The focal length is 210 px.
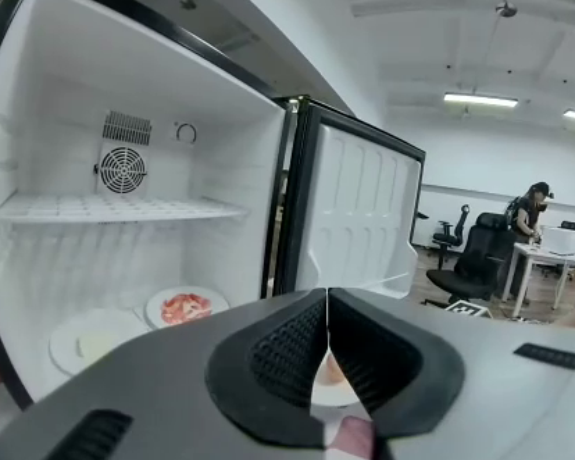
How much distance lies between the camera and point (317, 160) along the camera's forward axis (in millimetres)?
355

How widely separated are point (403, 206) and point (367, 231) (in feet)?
0.470

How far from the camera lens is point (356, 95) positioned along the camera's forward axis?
2.368m

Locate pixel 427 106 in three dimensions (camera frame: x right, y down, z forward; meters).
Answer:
(2.958, -2.599, 3.344)

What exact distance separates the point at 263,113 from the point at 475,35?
3.472 m

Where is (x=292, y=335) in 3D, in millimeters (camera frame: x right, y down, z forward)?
(1, 44, 87)

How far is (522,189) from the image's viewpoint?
257.6 cm

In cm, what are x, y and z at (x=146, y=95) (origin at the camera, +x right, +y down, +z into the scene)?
(-25.0, -21.1, 28.5)

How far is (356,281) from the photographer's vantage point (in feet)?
1.630

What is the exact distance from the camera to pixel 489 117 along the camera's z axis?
267.6cm

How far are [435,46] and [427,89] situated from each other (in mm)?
1236

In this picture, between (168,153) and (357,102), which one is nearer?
(168,153)

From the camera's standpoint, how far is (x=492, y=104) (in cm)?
225.1

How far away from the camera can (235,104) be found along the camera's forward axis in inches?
12.14

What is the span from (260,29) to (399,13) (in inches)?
80.54

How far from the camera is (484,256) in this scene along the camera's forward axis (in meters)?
1.494

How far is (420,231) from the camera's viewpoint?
154.09 inches

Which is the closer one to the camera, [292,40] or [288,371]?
[288,371]

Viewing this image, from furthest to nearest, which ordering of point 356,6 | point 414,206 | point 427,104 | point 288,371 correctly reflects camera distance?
1. point 427,104
2. point 356,6
3. point 414,206
4. point 288,371

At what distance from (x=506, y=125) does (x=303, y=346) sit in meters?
5.416

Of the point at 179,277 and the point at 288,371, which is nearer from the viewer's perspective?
the point at 288,371

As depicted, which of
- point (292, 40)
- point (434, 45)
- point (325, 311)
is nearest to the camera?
point (325, 311)
